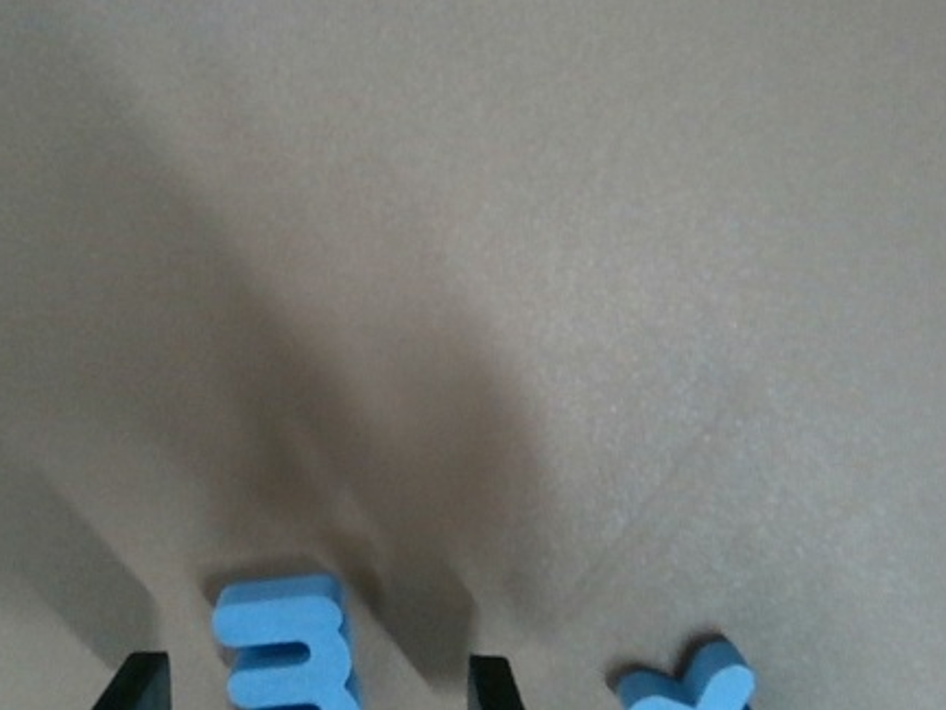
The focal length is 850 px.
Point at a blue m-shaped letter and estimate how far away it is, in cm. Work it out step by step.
Position in the image: (287, 671)
Opposite edges: (229, 680), (352, 661)
Apparent size = √((352 − 229)² + (680 − 661)²) = 124 px
Real size ≈ 2.3 cm
Distance = focal length × real size ÷ apparent size = 850 × 2.3 ÷ 124 = 15.8 cm
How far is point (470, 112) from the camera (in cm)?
13.0
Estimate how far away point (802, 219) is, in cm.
13.4
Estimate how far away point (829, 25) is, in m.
0.125
